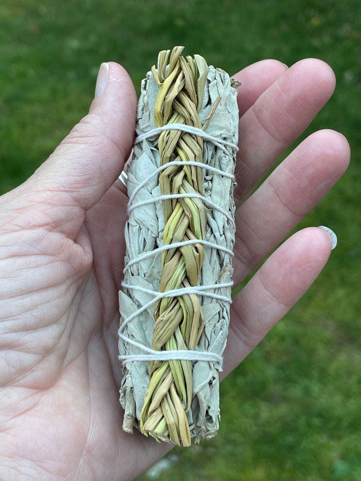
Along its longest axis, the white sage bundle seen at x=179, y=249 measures 110 millimetres.
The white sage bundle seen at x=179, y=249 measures 29 millimetres across.
